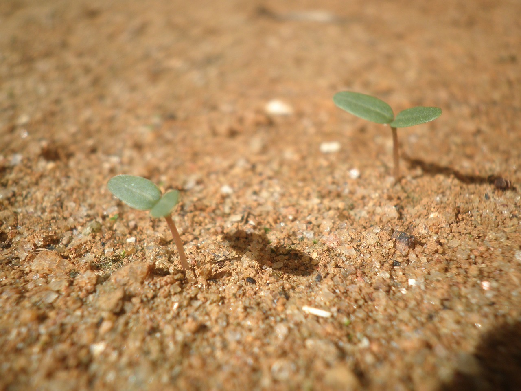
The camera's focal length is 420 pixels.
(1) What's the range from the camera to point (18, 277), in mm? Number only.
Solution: 78
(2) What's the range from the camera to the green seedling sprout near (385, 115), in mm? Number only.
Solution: 88
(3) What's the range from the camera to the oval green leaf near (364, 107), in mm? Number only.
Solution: 89
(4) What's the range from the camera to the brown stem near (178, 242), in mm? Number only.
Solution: 79
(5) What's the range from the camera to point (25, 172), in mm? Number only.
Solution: 100
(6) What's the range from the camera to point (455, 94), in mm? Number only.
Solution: 121
